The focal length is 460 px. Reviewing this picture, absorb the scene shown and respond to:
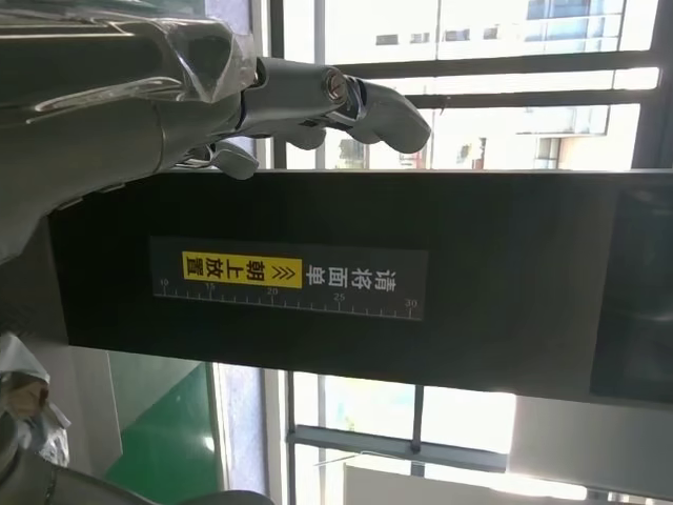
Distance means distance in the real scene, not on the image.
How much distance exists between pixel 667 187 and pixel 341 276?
148 millimetres

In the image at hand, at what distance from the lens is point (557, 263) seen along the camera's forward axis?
21.3cm

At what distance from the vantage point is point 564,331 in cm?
22.0

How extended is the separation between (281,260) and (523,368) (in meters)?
0.133

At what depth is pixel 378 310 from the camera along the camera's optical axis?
0.776ft

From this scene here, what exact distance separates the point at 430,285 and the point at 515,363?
57 mm

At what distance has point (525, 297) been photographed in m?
0.219

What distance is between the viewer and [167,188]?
0.813 ft

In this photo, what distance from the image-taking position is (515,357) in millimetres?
227

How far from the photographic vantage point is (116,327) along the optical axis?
278mm

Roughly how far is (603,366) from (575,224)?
2.77 inches

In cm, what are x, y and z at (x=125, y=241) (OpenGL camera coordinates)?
(-12.5, 0.7, -26.1)

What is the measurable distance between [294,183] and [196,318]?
101 millimetres

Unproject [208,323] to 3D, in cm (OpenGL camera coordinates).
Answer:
(-7.5, -4.1, -26.1)

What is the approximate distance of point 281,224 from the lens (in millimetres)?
237

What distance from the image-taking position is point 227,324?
0.259m

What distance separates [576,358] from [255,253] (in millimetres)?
168

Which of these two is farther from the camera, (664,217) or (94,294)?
(94,294)

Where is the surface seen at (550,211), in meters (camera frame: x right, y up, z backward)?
(0.096, 0.018, -0.208)
